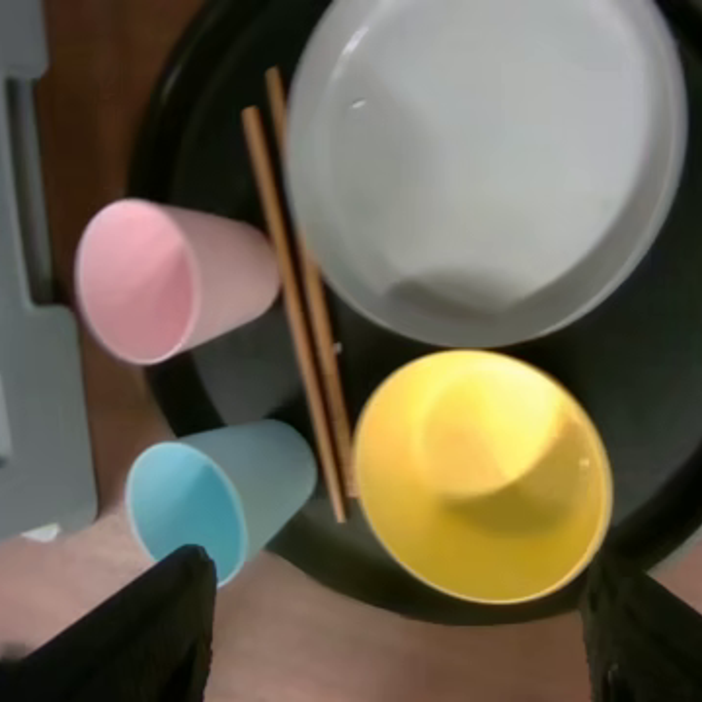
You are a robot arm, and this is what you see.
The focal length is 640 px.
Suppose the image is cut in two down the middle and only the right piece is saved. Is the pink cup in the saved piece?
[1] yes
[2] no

[2]

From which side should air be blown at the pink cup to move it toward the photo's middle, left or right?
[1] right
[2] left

[2]

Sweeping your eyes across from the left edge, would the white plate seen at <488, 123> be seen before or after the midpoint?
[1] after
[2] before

[1]

